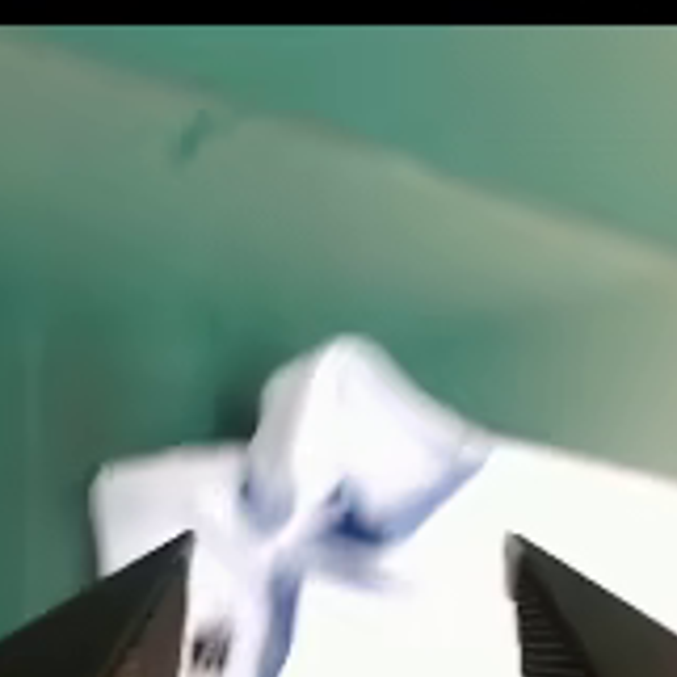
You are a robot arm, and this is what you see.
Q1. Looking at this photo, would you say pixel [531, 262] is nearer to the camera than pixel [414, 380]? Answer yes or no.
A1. no

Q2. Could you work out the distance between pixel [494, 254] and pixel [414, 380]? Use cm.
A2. 9.1

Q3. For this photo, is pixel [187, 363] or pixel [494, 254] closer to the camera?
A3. pixel [187, 363]

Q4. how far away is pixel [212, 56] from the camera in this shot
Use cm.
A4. 39.9

